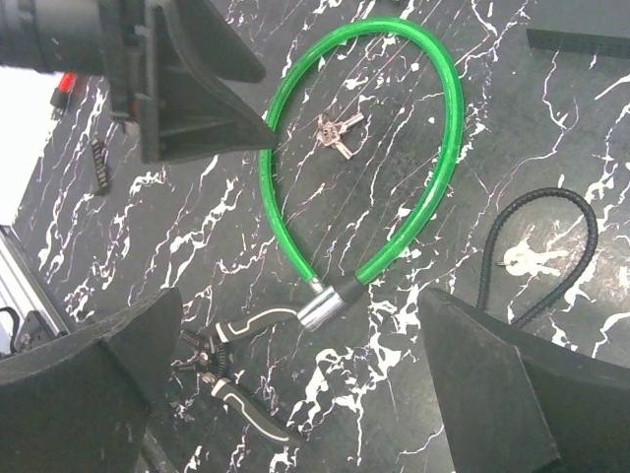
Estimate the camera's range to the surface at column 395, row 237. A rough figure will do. 33 centimeters
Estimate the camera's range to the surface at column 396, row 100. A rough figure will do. 35 centimeters
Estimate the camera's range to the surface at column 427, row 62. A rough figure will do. 34 centimeters
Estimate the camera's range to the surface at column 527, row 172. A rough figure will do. 29 centimeters
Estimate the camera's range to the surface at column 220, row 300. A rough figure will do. 42 centimeters
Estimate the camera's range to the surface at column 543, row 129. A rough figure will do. 29 centimeters
